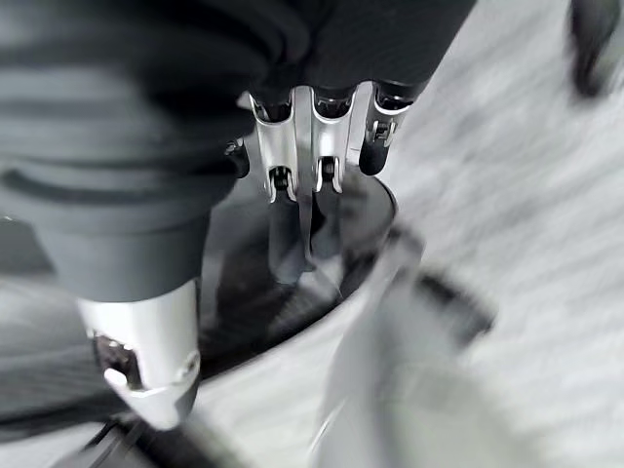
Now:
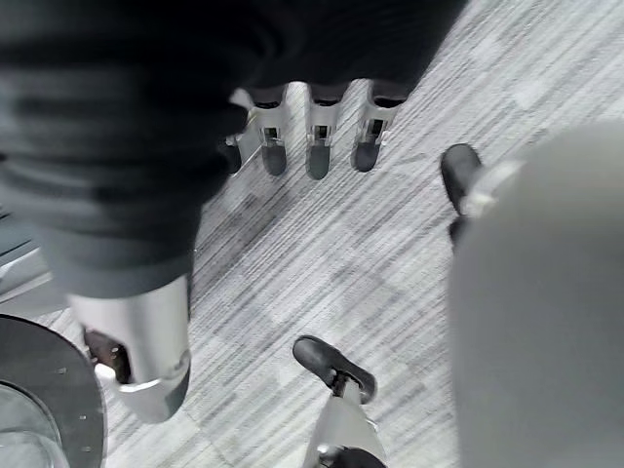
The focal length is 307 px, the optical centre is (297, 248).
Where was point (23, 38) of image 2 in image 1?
on the gripper
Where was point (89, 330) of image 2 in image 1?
on the gripper
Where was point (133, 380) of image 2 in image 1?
on the gripper
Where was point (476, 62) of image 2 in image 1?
out of view
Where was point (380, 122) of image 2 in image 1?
on the gripper
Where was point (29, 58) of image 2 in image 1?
on the gripper
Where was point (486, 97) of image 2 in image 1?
out of view
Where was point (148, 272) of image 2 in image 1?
on the gripper
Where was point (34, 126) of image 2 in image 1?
on the gripper
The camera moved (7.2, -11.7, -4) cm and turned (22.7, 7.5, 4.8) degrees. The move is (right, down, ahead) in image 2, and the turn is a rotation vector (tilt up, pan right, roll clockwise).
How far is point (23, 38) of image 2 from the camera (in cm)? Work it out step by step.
Same point in image 1: it moves with the camera, so can't triangulate
Estimated depth ≈ 3.8 cm
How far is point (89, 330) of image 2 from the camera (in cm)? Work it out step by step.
Same point in image 1: it moves with the camera, so can't triangulate
Estimated depth ≈ 7.1 cm
